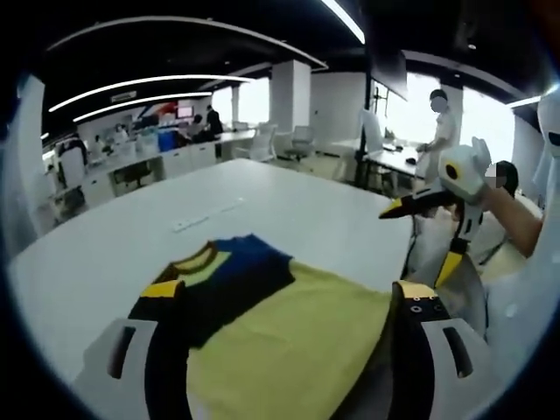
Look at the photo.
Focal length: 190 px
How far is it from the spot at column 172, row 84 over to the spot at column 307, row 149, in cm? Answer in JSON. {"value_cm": 510.8}
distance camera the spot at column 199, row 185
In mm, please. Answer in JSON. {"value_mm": 843}
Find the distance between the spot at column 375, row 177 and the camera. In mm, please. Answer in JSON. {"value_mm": 2522}
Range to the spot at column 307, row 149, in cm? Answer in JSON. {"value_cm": 366.0}
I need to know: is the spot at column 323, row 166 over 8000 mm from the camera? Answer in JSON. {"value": false}
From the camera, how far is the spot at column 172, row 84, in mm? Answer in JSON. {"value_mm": 4277}
